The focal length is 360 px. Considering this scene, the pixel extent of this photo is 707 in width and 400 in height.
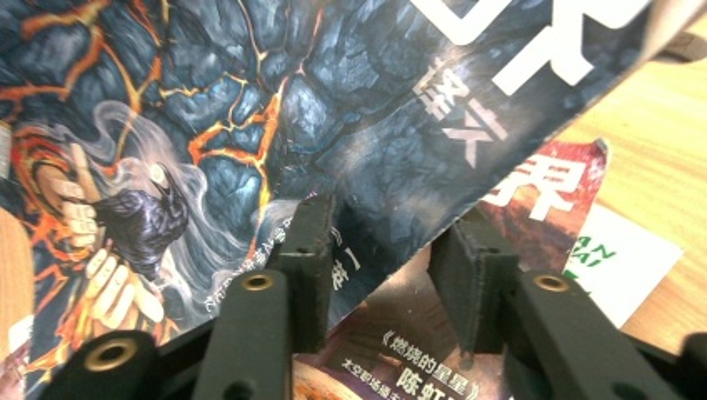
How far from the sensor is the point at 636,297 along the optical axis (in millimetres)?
142

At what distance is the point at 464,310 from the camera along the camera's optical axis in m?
0.08

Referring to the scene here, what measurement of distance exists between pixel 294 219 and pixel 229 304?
0.099 ft

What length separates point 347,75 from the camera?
0.372ft

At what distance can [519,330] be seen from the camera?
0.223 ft

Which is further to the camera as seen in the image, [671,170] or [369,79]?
[671,170]

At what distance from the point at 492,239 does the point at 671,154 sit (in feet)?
0.66

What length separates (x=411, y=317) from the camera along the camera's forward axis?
0.478 ft

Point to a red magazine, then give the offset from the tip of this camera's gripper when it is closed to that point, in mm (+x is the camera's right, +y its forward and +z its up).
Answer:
(551, 184), offset (86, 60, 16)

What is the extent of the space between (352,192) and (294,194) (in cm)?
2.7

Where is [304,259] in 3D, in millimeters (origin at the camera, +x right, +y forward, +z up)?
(-10, 73, -12)

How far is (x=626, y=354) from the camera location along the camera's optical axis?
5.2cm

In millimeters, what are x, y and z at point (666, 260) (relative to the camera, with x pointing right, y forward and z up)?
(130, 148, -25)

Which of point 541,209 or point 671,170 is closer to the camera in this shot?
point 541,209

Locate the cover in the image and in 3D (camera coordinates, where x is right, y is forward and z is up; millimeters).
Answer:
(250, 109), at (-37, 133, 34)

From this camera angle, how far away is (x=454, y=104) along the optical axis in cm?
9.6

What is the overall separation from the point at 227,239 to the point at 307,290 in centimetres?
7.3

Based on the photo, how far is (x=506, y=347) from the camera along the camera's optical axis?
0.243ft

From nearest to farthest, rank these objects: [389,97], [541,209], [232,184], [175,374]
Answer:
[175,374]
[389,97]
[232,184]
[541,209]
